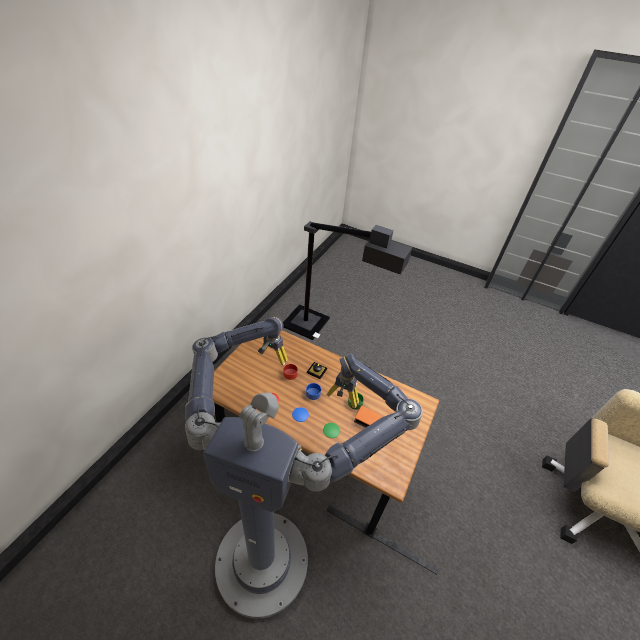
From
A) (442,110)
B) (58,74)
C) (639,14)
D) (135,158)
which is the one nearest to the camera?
(58,74)

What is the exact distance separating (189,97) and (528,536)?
341.1 centimetres

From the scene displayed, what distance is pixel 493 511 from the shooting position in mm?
2631

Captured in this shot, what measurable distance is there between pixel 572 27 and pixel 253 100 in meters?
2.627

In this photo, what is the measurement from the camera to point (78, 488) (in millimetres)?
2464

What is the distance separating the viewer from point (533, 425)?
3.160 metres

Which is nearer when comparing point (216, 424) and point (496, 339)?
point (216, 424)

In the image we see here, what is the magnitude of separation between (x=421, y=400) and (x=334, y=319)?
5.571 ft

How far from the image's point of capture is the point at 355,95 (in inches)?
161.03

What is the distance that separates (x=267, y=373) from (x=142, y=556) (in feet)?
4.239

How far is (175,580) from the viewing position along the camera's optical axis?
2215 millimetres

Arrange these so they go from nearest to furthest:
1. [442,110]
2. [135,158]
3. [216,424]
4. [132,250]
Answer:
[216,424] → [135,158] → [132,250] → [442,110]

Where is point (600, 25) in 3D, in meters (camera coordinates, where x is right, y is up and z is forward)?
(2.173, 2.282, 3.000)

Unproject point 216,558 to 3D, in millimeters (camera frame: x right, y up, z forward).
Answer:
(-606, -1398, 2269)

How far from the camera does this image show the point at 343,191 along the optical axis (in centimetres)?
480.9

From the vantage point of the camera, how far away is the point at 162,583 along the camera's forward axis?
2.200 metres

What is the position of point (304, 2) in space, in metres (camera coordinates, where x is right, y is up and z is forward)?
(-0.111, 2.271, 2.769)

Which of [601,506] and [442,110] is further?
[442,110]

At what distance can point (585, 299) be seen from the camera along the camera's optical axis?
4039 mm

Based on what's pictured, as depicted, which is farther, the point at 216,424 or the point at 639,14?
the point at 639,14

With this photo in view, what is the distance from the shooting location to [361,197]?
15.813 feet

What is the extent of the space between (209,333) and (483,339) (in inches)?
103.49

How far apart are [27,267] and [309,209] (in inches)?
111.71
